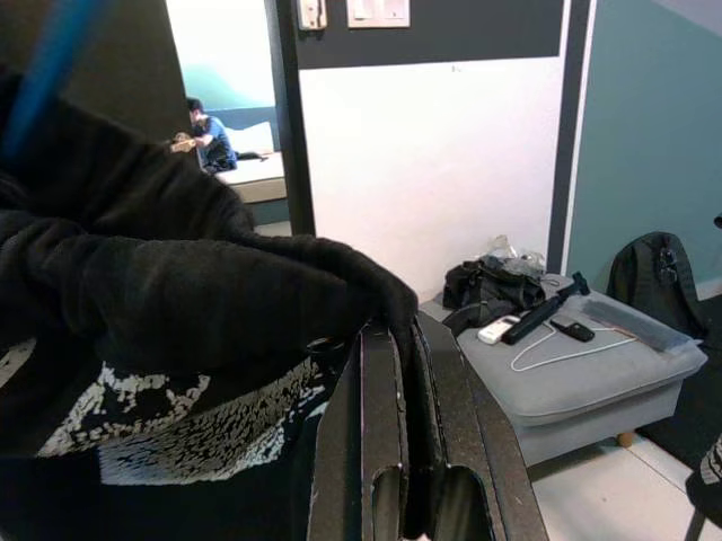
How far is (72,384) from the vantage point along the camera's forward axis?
0.13 m

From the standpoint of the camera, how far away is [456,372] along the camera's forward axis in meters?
0.08

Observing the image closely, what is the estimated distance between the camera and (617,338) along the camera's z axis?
1043mm

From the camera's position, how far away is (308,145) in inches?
43.27

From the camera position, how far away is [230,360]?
112 millimetres

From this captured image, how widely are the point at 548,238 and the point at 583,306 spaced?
293 millimetres

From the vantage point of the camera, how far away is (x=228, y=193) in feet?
0.54

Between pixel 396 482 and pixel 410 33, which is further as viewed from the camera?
pixel 410 33

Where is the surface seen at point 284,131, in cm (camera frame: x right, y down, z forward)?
(-20.3, -32.9, 113.3)

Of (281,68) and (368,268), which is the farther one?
(281,68)

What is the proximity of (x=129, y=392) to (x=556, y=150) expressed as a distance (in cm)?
139.9

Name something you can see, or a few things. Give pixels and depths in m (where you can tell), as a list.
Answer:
- grey ottoman (577, 382): 0.937 m
- person (209, 129)

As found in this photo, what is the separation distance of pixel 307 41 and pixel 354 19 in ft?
0.39

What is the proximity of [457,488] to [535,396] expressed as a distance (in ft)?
3.06

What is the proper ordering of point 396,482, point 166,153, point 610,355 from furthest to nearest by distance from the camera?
point 610,355 → point 166,153 → point 396,482

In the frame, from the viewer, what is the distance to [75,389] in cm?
13.1

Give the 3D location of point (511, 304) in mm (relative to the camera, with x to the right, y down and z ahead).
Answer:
(359, 102, 1140)

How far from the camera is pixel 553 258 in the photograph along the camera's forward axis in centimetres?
143.8
